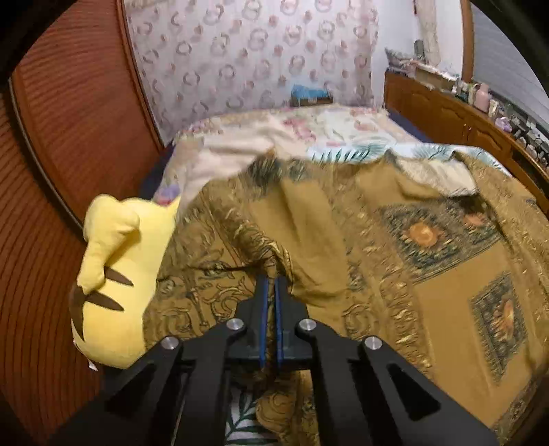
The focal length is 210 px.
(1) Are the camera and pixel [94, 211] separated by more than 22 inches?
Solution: no
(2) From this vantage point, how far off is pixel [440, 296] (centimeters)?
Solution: approximately 13.6 centimeters
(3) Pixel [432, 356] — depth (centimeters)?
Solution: approximately 10.5 centimeters
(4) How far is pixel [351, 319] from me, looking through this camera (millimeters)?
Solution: approximately 126 millimeters
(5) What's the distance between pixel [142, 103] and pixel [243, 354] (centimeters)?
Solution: approximately 118.0 centimeters
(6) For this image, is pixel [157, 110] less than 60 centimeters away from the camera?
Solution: no
